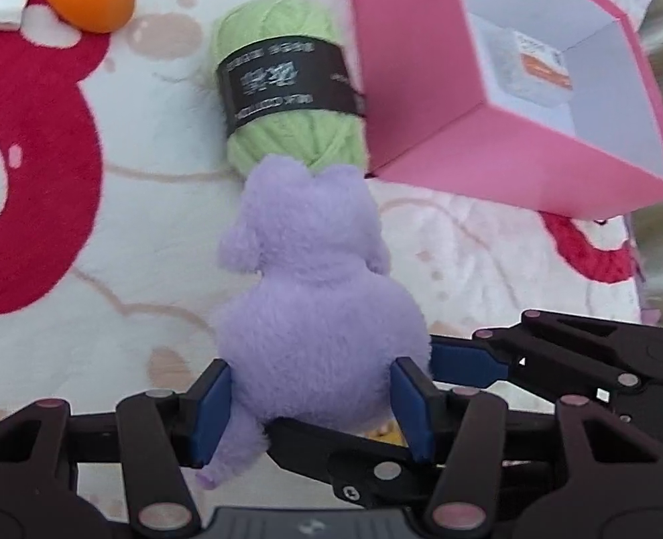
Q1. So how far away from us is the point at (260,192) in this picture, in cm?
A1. Approximately 16.5 cm.

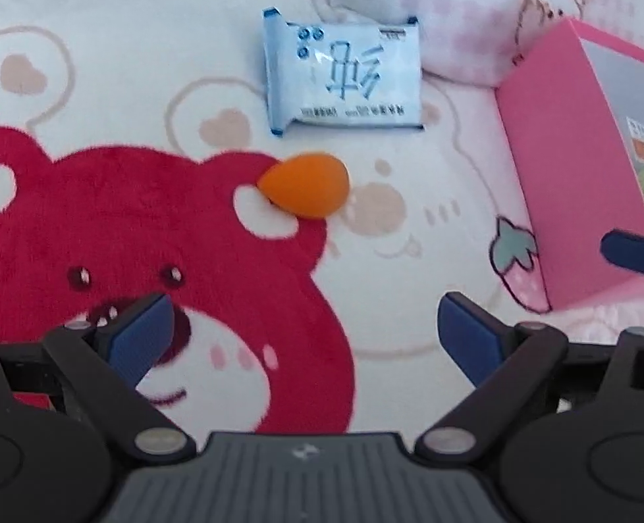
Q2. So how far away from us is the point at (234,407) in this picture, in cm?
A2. Approximately 24.7 cm.

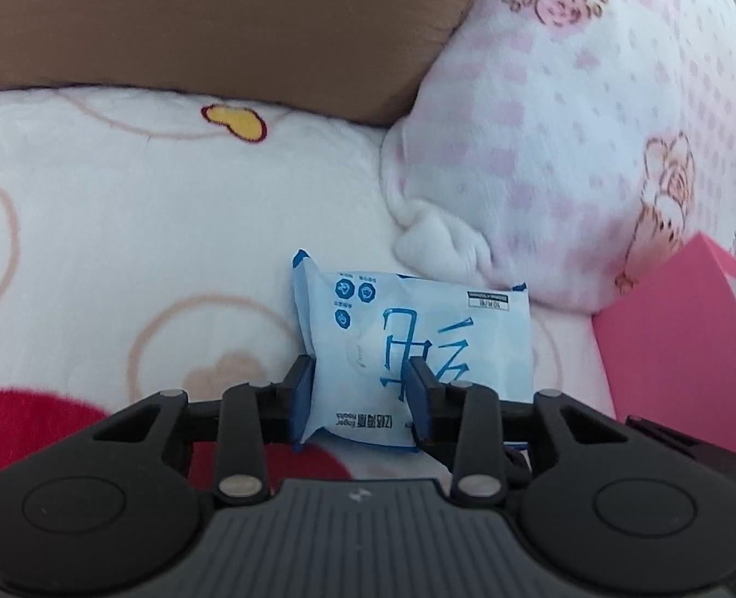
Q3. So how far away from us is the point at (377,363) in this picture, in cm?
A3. Approximately 15.3 cm.

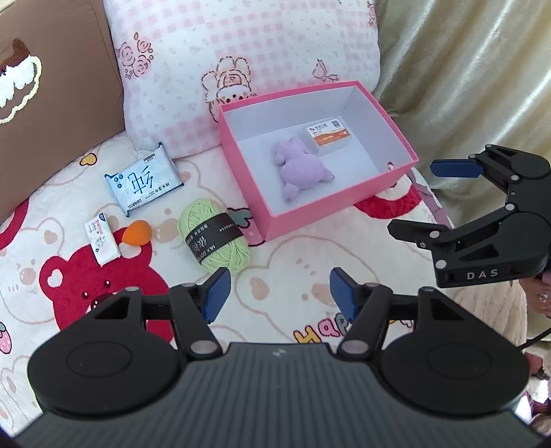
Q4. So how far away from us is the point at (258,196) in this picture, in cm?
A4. Approximately 33.3 cm.

